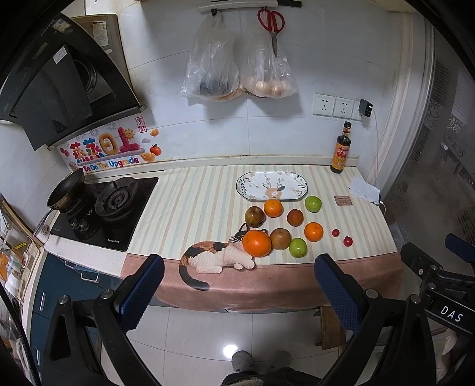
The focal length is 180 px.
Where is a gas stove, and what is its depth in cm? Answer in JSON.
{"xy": [116, 201], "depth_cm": 69.0}
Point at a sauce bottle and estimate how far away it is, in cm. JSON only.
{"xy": [341, 148], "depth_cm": 64.1}
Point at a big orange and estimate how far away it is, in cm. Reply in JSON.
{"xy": [257, 243], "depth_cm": 47.7}
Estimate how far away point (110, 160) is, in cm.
81.1
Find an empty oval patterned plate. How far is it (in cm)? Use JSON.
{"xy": [249, 185], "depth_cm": 70.7}
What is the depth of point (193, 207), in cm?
66.3
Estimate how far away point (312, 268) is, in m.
0.47
